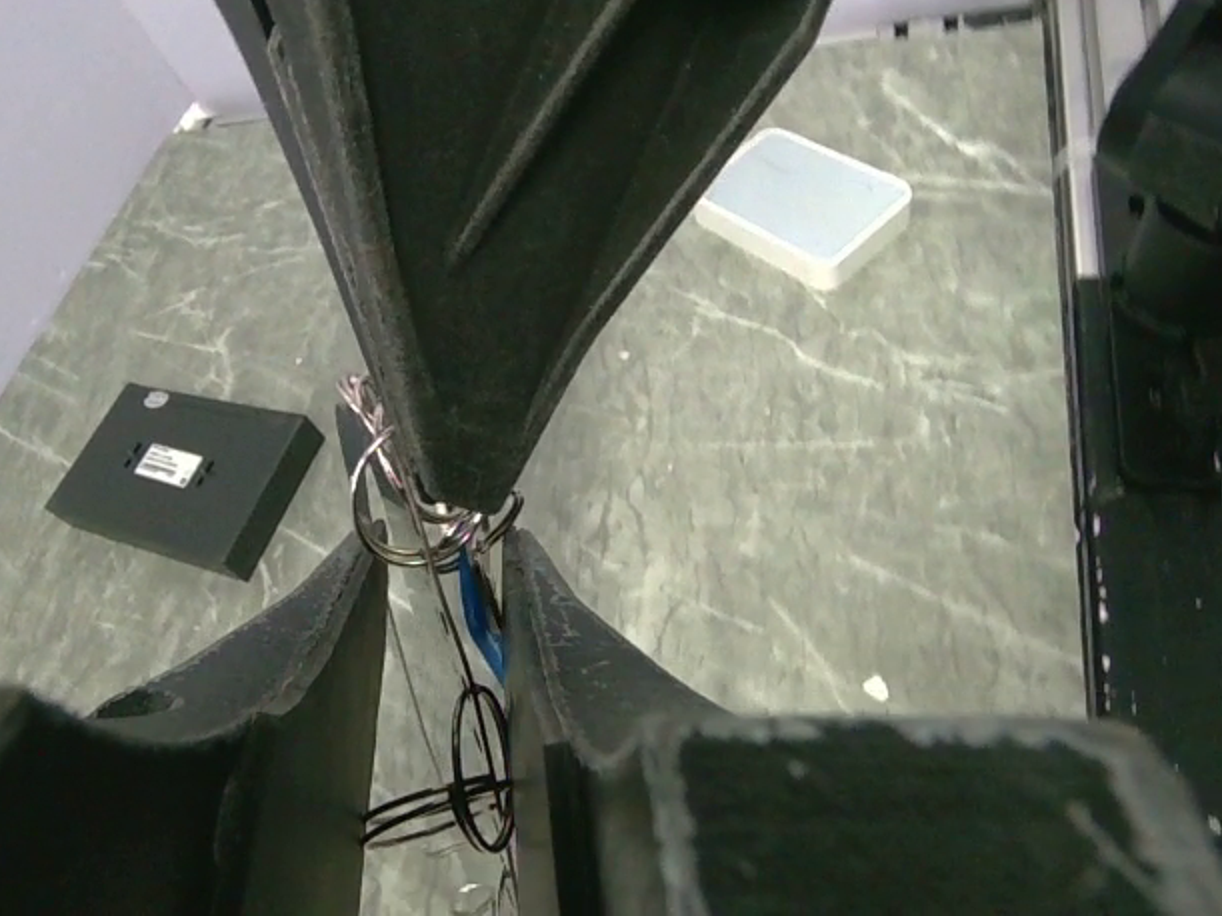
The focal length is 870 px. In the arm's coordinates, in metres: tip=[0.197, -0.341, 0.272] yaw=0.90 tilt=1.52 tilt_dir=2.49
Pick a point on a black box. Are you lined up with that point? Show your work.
Black box: pixel (183, 481)
Spot straight below the gripper: (688, 844)
Gap right in the picture: about -0.270 m
Gap up in the picture: about 0.210 m
Picture right, in the arm's axes = (cos(yaw), sin(yaw)) = (cos(0.90), sin(0.90)) = (0.622, 0.783)
Picture up, in the arm's axes = (-sin(yaw), cos(yaw)) = (-0.783, 0.622)
Move = gap right * picture right + gap up * picture up = -0.270 * (0.622, 0.783) + 0.210 * (-0.783, 0.622) = (-0.332, -0.081) m
Target = tip + move = (0.197, -0.341) + (-0.332, -0.081) = (-0.135, -0.422) m
Length of the move = sqrt((-0.332)^2 + (-0.081)^2) = 0.342 m
Lined up (within 0.02 m)? 0.342 >= 0.02, so no
